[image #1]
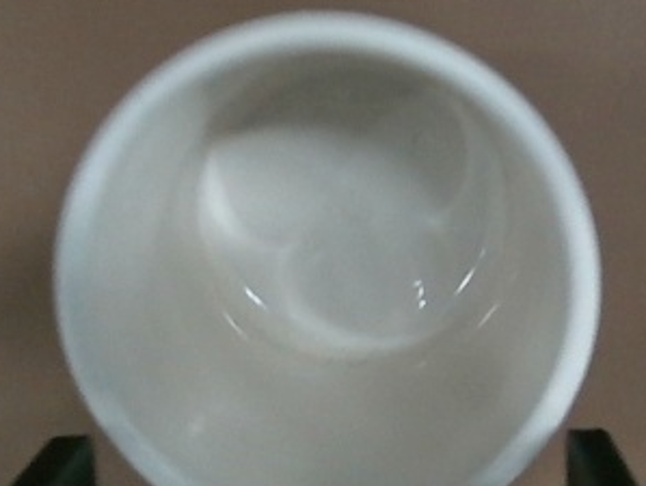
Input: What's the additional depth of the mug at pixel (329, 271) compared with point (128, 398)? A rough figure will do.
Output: 0.03 m.
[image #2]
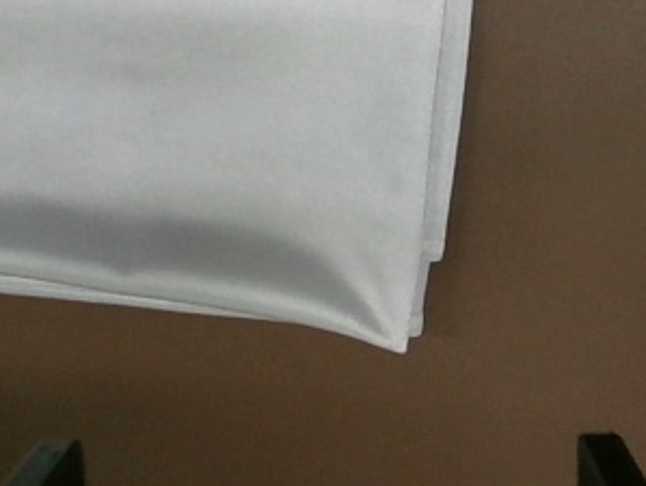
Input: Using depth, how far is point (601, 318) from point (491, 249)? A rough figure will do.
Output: 0.06 m.
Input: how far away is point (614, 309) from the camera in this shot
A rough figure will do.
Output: 0.39 m.
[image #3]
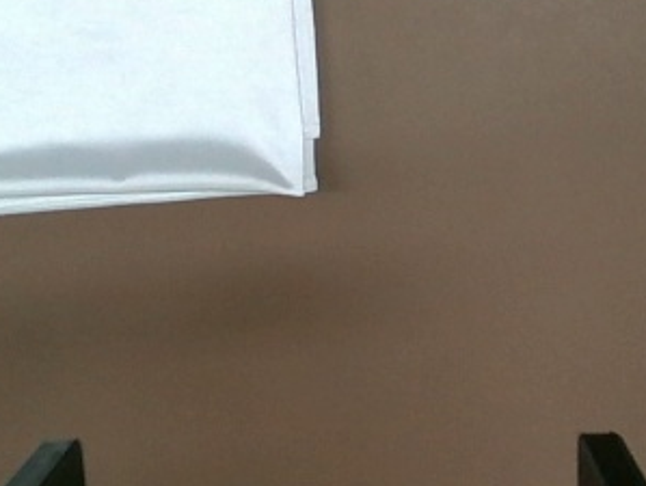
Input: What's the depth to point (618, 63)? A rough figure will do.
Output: 0.57 m.
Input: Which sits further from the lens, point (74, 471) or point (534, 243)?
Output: Point (534, 243).
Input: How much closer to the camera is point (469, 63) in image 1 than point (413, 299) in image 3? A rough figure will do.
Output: 0.40 m.
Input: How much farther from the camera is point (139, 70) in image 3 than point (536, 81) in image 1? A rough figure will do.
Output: 0.38 m.
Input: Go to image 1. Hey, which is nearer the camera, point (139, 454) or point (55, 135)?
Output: Point (139, 454).
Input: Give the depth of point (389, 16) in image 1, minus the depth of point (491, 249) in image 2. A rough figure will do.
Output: -0.17 m.
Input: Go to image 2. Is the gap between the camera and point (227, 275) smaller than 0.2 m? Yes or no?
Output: No.
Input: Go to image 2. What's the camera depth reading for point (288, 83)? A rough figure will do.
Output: 0.37 m.
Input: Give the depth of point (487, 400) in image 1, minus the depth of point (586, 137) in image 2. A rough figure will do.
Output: -0.16 m.
